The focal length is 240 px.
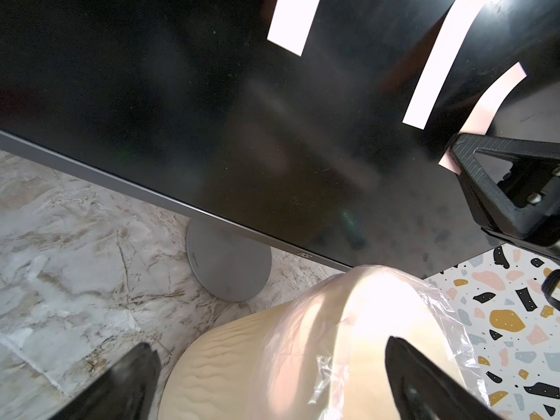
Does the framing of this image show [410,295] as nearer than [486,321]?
Yes

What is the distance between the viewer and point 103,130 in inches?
6.20

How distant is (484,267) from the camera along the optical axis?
26.55 inches

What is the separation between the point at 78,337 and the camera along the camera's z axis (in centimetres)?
27.3

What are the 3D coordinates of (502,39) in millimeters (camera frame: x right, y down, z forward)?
(143, -102, 159)

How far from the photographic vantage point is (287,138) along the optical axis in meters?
0.186

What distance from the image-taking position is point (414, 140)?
0.209 m

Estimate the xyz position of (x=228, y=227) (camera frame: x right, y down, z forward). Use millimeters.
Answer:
(-56, 18, 252)

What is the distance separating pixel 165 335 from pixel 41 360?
5.21 inches

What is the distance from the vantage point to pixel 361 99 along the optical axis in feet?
0.568

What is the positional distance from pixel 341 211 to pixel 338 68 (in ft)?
0.475

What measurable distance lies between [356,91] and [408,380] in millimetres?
159

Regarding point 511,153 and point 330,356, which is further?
point 511,153

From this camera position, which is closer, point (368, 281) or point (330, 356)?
point (330, 356)

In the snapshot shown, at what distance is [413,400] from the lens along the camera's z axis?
0.254 ft

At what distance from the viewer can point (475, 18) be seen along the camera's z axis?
0.147 metres

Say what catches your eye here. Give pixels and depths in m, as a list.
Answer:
- screen [158, 109]: 0.155 m
